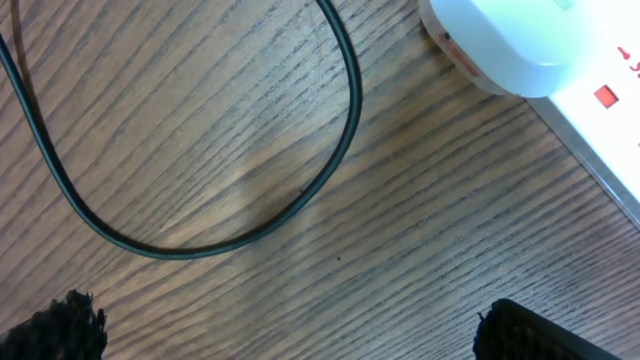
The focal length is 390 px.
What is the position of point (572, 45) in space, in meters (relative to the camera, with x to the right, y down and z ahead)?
(0.062, -0.033, 0.098)

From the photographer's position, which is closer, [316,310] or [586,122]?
[586,122]

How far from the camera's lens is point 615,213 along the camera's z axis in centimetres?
16.1

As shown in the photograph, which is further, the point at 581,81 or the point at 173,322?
the point at 173,322

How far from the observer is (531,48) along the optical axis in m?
0.099

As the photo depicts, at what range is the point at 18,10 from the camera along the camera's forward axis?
0.566 feet

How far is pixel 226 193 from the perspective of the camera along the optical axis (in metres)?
0.180

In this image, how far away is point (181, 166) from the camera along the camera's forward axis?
180 mm

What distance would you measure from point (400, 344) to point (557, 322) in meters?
0.069

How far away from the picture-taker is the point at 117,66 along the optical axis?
17.3 cm

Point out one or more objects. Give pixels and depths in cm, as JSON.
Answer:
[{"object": "white socket", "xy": [604, 81], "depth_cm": 12.8}]

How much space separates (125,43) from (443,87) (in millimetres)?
140

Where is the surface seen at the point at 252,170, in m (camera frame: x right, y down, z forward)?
(-0.031, -0.004, 0.176)

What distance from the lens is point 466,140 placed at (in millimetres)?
162

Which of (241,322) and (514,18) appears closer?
(514,18)

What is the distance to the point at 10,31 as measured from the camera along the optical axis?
0.175 metres

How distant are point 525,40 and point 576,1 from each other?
0.043 feet

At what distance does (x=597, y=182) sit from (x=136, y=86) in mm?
200
